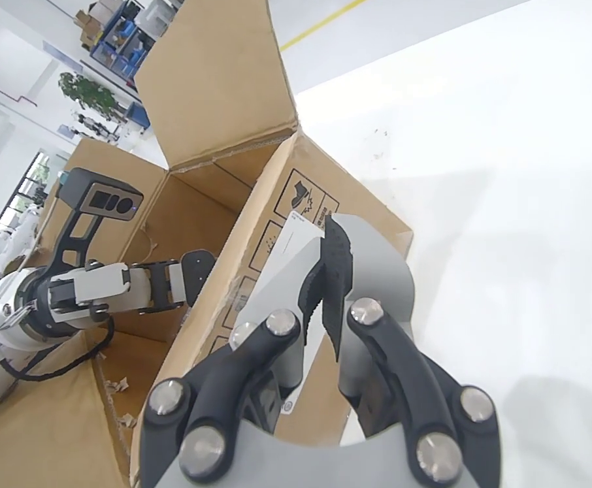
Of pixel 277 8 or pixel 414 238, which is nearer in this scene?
pixel 414 238

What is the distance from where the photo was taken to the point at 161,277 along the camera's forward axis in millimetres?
326

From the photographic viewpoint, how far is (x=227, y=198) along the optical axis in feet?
1.452

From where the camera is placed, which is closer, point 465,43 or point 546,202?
point 546,202

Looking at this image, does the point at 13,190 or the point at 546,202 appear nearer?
the point at 546,202

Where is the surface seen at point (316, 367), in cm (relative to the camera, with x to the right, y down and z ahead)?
(1.4, 8.7, 22.3)

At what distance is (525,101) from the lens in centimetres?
25.9

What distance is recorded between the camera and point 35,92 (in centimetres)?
616.7

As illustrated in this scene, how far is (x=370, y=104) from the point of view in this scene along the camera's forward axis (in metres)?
0.436

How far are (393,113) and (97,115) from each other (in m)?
7.589

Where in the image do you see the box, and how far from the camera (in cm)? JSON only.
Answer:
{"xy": [209, 70], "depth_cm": 25.7}

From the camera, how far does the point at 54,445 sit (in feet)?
0.791

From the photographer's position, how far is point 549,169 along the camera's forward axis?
22.2 cm

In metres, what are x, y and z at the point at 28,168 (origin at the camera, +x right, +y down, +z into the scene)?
(-5.265, -1.495, 6.448)

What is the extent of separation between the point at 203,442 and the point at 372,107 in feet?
1.489

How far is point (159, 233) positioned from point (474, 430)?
44.3 centimetres

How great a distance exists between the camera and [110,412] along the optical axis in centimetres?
24.9

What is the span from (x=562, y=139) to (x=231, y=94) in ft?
0.880
